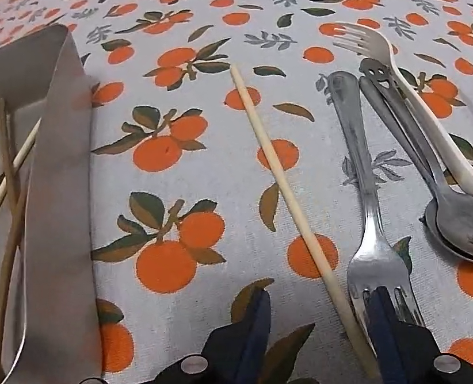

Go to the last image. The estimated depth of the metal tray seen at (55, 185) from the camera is 136 mm.
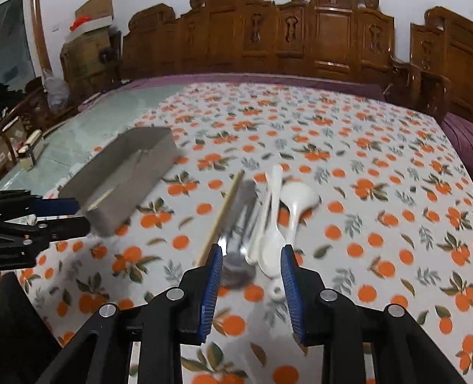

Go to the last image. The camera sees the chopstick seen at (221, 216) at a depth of 280 mm.
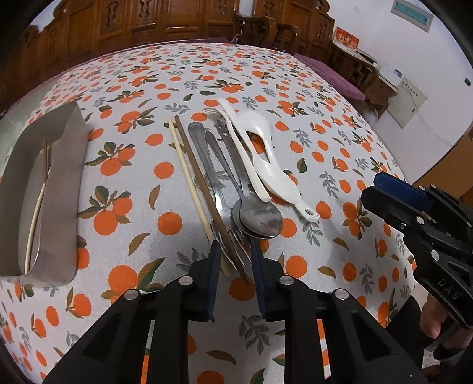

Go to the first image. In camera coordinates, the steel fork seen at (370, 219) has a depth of 150 mm.
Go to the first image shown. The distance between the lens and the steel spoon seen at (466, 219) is 132 mm.
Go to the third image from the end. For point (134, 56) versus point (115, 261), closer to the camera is point (115, 261).
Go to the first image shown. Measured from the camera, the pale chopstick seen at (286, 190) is 164 mm away.
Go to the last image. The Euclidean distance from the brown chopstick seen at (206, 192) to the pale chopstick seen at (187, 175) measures 26 mm.
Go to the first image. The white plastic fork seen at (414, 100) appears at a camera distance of 181 mm.
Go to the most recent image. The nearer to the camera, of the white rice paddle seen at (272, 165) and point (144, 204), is point (144, 204).
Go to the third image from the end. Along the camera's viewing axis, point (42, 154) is 128 mm out.
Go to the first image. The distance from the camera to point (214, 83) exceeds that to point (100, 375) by 94 mm.
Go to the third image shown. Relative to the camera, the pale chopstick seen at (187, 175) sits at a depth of 171 mm.
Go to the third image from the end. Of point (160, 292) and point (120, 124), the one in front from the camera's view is point (160, 292).
